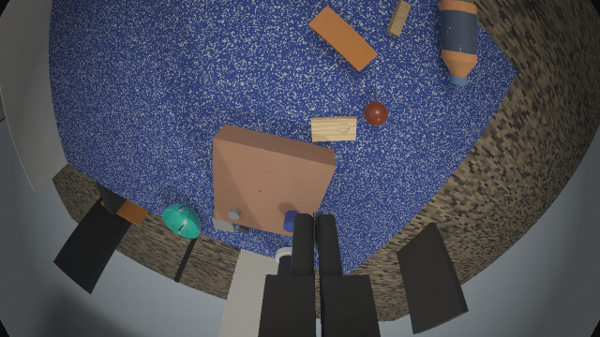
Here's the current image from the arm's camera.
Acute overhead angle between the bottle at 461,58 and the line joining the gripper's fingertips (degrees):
79
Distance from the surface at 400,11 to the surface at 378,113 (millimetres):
164
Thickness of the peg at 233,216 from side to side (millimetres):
23
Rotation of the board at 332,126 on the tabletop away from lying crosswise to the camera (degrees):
5
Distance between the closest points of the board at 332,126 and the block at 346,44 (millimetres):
83
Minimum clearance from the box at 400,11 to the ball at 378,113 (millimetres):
110
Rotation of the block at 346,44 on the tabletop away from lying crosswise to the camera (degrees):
41
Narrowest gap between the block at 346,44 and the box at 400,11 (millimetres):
42
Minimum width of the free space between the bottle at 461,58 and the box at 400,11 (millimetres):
48
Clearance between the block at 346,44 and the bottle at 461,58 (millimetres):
115
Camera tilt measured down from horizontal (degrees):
55
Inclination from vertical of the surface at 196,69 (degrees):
90
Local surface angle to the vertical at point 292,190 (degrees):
90
